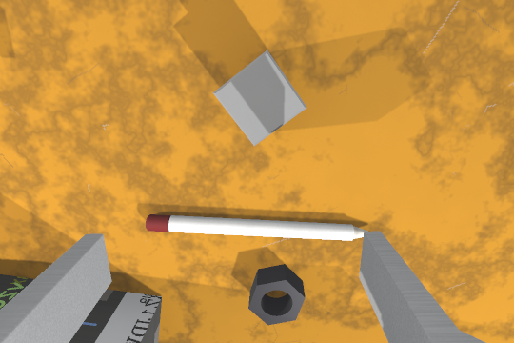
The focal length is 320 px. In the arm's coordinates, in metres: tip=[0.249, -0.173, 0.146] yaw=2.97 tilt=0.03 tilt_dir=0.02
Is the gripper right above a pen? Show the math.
Pen: at (252, 228)
Spot straight below the gripper: (250, 181)
Gap right in the image ≈ 0.002 m
Gap up in the image ≈ -0.027 m
Image right, in the arm's axes = (cos(yaw), sin(yaw)) = (cos(2.97), sin(2.97)) = (-0.985, 0.171)
Image up, in the arm's axes = (-sin(yaw), cos(yaw)) = (-0.171, -0.985)
Move = gap right × image right + gap up × image up = 0.002 × (-0.985, 0.171) + (-0.027) × (-0.171, -0.985) = (0.003, 0.027) m
New position = tip + move = (0.249, -0.173) + (0.003, 0.027) = (0.252, -0.146) m
Distance to move = √(0.003² + 0.027²) = 0.027 m
Lined up (within 0.02 m)? 0.027 ≥ 0.02, so no
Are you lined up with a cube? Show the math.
Cube: at (260, 98)
Spot straight below the gripper: (250, 181)
Gap right in the image ≈ 0.008 m
Gap up in the image ≈ 0.052 m
Image right, in the arm's axes = (cos(yaw), sin(yaw)) = (cos(2.97), sin(2.97)) = (-0.985, 0.171)
Image up, in the arm's axes = (-sin(yaw), cos(yaw)) = (-0.171, -0.985)
Move = gap right × image right + gap up × image up = 0.008 × (-0.985, 0.171) + 0.052 × (-0.171, -0.985) = (-0.017, -0.050) m
New position = tip + move = (0.249, -0.173) + (-0.017, -0.050) = (0.232, -0.223) m
Distance to move = √((-0.017)² + (-0.050)²) = 0.053 m
Lined up (within 0.02 m)? 0.053 ≥ 0.02, so no
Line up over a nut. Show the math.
Nut: at (278, 305)
Spot straight below the gripper: (250, 181)
Gap right in the image ≈ 0.018 m
Gap up in the image ≈ -0.087 m
Image right, in the arm's axes = (cos(yaw), sin(yaw)) = (cos(2.97), sin(2.97)) = (-0.985, 0.171)
Image up, in the arm's axes = (-sin(yaw), cos(yaw)) = (-0.171, -0.985)
Move = gap right × image right + gap up × image up = 0.018 × (-0.985, 0.171) + (-0.087) × (-0.171, -0.985) = (-0.003, 0.089) m
New position = tip + move = (0.249, -0.173) + (-0.003, 0.089) = (0.246, -0.084) m
Distance to move = √((-0.003)² + 0.089²) = 0.089 m
Already lined up (within 0.02 m)? 0.089 ≥ 0.02, so no
